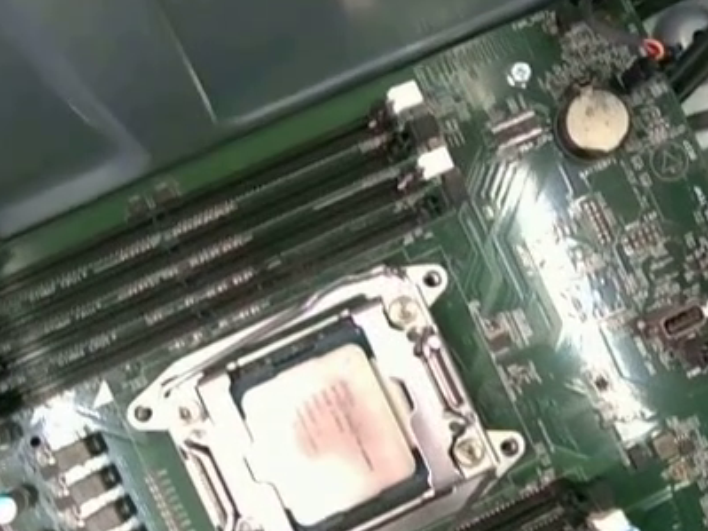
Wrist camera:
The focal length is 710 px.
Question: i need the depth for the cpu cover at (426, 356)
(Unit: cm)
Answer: 20.5 centimeters.

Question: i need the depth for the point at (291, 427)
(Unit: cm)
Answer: 19.9 centimeters.

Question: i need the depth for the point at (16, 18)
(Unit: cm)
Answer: 12.3 centimeters.

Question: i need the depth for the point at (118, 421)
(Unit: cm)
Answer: 20.5 centimeters.

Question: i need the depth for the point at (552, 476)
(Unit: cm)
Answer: 20.9 centimeters.

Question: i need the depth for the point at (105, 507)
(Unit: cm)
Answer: 19.6 centimeters.

